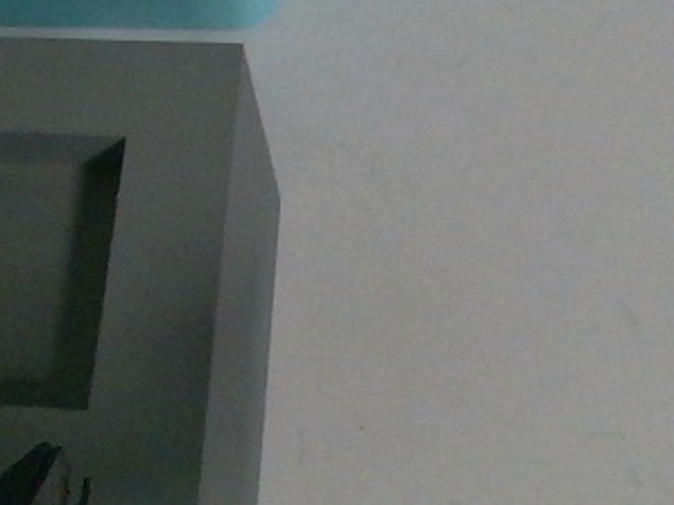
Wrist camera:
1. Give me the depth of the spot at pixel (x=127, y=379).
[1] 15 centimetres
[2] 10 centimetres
[1] 15 centimetres
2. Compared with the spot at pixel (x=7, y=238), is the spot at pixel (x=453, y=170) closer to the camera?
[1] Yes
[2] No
[2] No
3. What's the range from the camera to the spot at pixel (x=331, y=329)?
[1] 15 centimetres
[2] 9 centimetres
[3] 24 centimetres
[3] 24 centimetres
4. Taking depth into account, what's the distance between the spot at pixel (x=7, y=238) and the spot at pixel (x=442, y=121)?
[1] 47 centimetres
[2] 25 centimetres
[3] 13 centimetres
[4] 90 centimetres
[3] 13 centimetres
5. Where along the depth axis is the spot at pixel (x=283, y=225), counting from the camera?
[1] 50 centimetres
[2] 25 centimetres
[2] 25 centimetres
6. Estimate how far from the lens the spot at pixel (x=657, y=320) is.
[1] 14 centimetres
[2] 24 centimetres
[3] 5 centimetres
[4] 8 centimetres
[2] 24 centimetres
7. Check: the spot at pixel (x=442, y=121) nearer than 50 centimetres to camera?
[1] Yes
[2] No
[1] Yes
